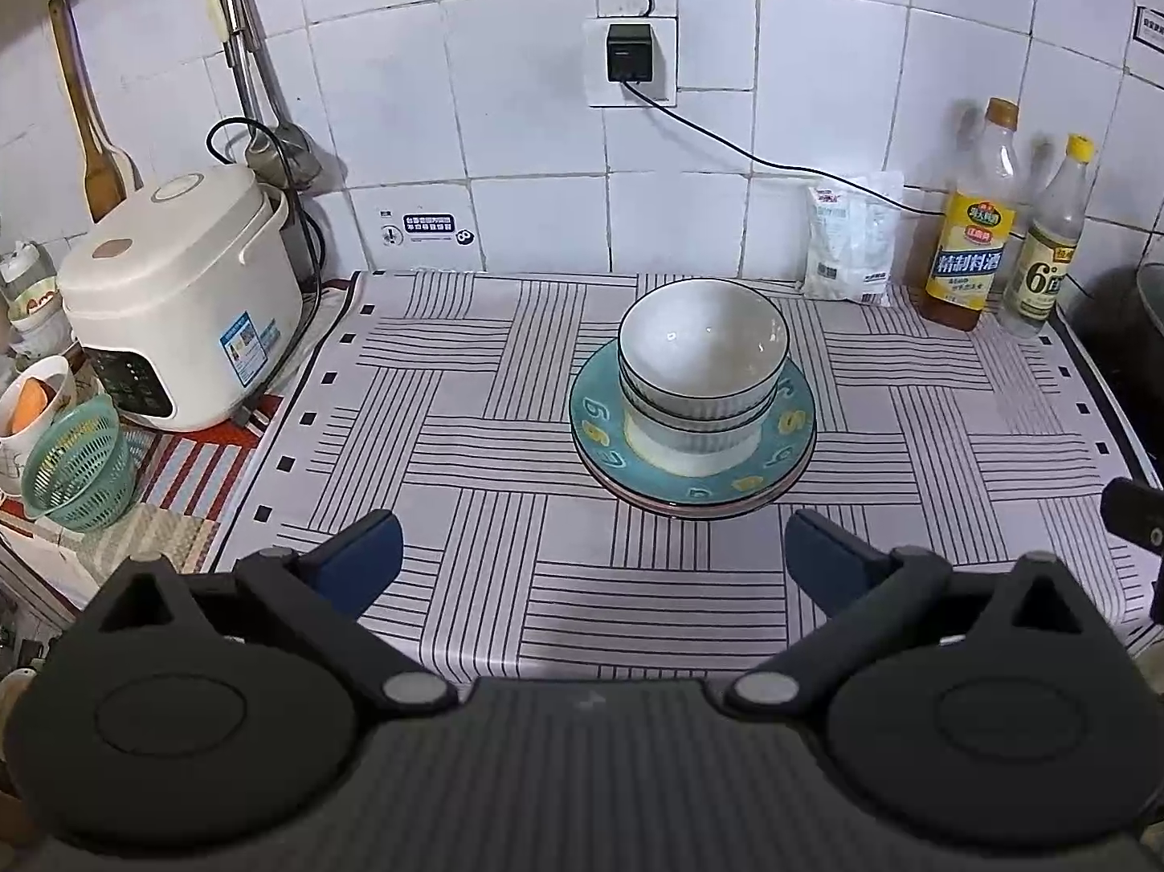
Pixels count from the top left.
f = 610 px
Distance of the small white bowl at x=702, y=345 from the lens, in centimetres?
Its depth is about 43.7 centimetres.
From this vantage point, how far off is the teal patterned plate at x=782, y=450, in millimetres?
It's 448 millimetres away.
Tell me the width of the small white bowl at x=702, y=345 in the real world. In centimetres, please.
Close to 11.8 centimetres.
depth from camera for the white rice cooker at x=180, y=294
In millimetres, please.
About 449 millimetres.
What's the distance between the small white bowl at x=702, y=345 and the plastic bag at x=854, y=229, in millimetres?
Roughly 272 millimetres.
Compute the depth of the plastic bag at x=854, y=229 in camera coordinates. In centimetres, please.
It's roughly 57.0 centimetres from the lens.
